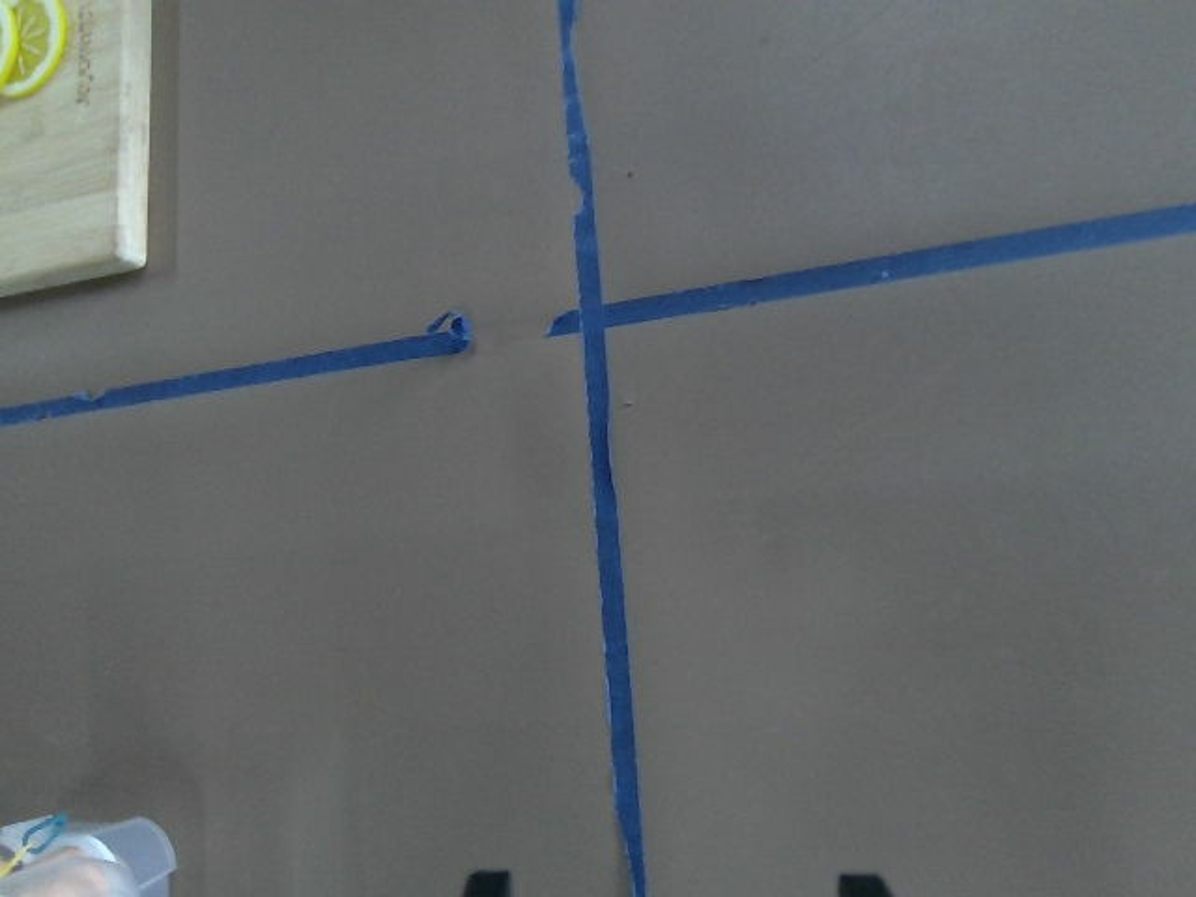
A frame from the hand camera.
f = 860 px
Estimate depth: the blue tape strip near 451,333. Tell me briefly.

0.375 m, roughly.

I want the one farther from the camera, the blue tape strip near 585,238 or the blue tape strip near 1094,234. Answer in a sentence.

That would be the blue tape strip near 585,238.

